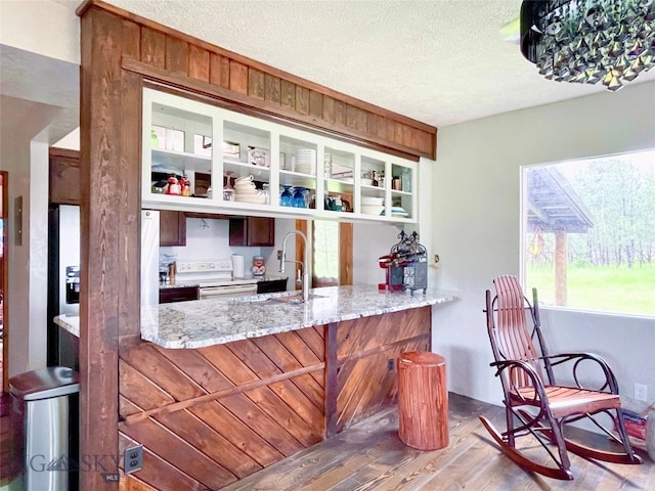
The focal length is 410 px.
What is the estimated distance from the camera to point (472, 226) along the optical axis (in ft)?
11.9

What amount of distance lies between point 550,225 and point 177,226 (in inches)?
154

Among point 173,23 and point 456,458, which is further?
point 456,458

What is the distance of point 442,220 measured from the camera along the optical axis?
3842 mm

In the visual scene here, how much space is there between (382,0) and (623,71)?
102 cm

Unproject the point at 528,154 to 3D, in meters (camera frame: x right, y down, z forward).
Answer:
(1.62, -0.73, 3.31)

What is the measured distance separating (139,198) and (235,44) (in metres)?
0.99

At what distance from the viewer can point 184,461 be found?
2.16 metres

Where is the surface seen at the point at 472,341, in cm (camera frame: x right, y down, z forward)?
(127, 84, 360)

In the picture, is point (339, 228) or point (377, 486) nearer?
point (377, 486)

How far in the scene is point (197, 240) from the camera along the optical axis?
539 centimetres

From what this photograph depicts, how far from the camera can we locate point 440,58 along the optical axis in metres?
2.39

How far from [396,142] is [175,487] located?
2878 mm

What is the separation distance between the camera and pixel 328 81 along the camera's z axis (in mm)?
2740

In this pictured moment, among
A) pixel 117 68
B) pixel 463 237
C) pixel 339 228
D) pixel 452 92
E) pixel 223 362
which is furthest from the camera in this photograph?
pixel 339 228

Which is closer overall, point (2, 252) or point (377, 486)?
point (377, 486)

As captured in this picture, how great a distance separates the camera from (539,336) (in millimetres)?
2938

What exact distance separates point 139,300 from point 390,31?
186cm

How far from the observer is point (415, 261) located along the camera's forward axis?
3.57 m

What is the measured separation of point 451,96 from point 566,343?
2046mm

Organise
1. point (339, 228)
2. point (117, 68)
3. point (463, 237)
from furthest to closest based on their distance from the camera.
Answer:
point (339, 228) → point (463, 237) → point (117, 68)

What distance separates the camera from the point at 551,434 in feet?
8.87

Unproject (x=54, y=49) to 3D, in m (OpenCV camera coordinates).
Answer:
(-1.26, -0.91, 1.90)
